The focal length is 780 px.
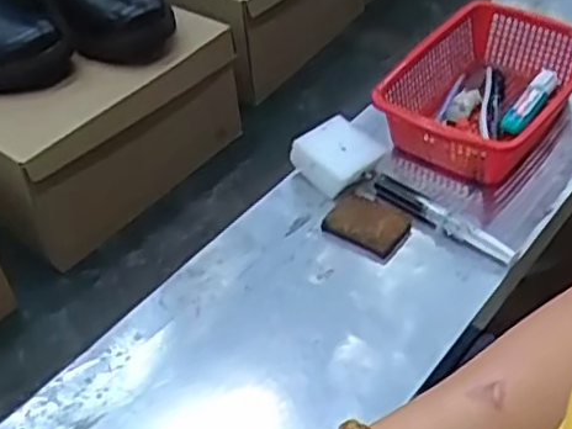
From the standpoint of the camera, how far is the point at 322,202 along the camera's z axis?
2.377ft

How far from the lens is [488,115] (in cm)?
78.7

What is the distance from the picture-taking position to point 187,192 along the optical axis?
787 mm

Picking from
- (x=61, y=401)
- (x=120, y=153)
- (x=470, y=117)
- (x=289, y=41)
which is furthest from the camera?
(x=289, y=41)

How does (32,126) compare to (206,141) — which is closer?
(32,126)

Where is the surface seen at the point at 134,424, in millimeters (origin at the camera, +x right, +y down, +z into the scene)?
(-111, 155, 576)

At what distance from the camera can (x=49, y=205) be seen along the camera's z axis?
671mm

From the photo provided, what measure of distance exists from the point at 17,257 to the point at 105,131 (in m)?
0.13

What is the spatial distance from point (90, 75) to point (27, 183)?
126 millimetres

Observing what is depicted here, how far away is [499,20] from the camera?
839 millimetres

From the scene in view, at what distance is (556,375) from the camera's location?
15.86 inches

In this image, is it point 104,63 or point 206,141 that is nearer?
point 104,63

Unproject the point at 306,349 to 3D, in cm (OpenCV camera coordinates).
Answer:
(1.6, 10.7, 62.0)

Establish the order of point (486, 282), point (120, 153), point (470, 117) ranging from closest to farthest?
point (486, 282) → point (120, 153) → point (470, 117)

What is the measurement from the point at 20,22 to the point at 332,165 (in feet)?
1.01

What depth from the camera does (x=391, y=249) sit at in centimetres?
67.2

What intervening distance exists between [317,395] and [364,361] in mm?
47

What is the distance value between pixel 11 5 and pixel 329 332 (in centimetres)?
40.1

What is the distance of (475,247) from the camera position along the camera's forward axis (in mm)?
664

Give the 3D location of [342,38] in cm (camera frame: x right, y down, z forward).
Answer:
(7.0, -22.0, 97.5)

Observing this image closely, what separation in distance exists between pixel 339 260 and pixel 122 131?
0.23m

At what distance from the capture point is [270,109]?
0.87 meters

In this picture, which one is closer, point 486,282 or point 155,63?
point 486,282
